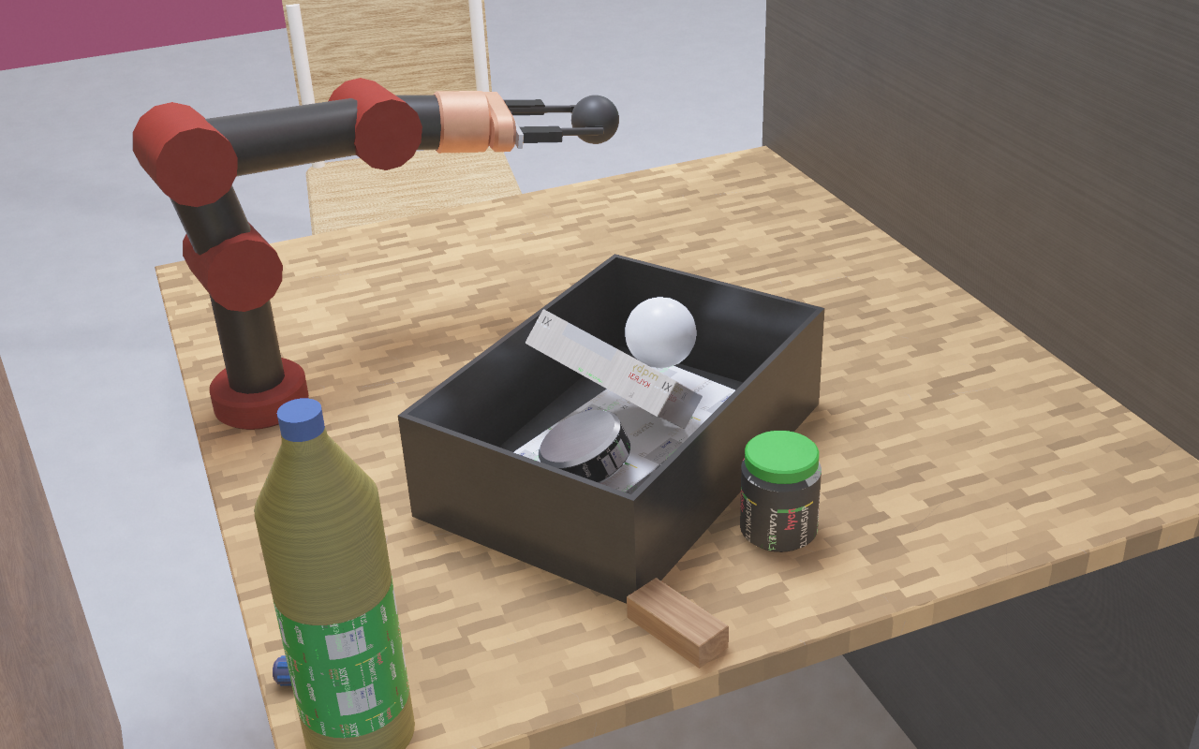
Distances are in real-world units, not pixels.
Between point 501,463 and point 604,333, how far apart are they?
1.212 feet

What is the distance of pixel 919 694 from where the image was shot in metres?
2.004

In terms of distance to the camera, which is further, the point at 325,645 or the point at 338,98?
the point at 338,98

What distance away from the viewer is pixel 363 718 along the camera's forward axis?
100.1 centimetres

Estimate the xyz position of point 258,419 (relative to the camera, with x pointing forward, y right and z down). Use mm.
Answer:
(1432, -370, 49)

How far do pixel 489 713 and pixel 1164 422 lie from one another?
76.7cm

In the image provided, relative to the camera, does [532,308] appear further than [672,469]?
Yes

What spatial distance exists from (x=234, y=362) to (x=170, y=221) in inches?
101.11

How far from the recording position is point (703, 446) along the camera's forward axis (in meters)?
1.206

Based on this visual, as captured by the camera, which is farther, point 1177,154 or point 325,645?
point 1177,154

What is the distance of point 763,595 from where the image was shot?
1.184m

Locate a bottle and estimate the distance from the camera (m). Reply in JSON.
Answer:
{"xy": [333, 590], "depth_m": 0.931}

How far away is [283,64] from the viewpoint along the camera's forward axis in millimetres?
4962

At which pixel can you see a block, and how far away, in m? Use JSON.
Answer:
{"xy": [677, 623], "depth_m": 1.121}

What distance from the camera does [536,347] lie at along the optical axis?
4.301ft

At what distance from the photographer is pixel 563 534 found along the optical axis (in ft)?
3.889

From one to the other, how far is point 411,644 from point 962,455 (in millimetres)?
593

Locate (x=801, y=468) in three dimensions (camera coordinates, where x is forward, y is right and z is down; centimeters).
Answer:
(118.6, 18.1, 8.4)

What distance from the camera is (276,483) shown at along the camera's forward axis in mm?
910
